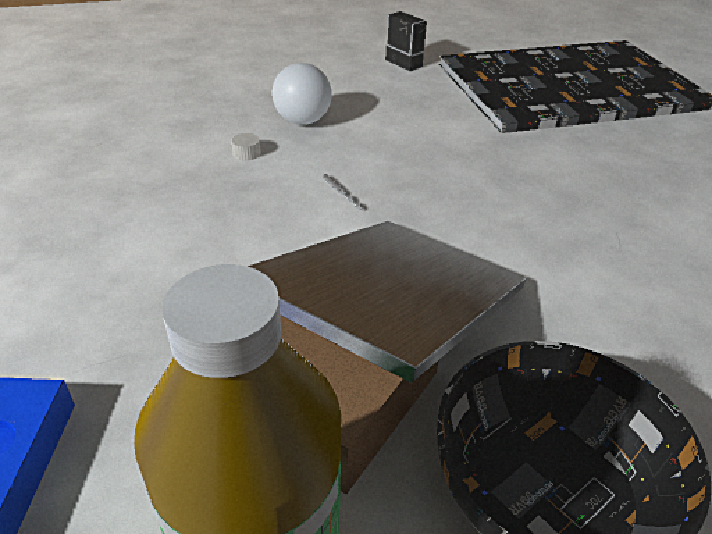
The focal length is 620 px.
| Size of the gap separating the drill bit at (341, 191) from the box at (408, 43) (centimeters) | 24.1 cm |
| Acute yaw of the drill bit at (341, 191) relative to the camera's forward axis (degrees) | 35° |
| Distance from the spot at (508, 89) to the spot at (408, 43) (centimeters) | 12.4 cm |
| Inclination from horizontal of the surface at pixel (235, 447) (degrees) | 61° |
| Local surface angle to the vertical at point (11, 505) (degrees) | 1° |
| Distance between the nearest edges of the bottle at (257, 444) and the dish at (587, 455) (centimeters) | 5.3 cm |
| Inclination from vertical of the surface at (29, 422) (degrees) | 90° |
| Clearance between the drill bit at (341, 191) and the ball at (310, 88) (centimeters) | 7.9 cm |
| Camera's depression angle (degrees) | 40° |
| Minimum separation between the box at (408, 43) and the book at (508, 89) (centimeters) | 2.1 cm |
